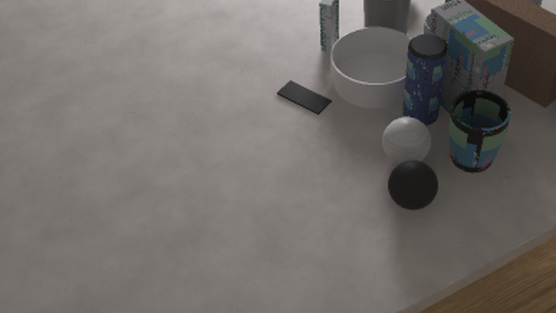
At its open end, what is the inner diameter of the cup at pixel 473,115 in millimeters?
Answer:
69
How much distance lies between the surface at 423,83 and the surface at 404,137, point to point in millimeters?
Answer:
86
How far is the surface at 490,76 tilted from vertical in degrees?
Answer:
0
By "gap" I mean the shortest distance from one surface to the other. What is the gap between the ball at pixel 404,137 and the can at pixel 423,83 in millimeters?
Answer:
30
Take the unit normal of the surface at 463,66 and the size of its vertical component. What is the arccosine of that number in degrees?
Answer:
90
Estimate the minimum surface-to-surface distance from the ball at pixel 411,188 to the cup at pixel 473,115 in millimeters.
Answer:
50
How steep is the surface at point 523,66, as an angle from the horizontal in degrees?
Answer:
90
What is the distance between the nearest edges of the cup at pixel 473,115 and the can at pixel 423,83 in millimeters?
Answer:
42
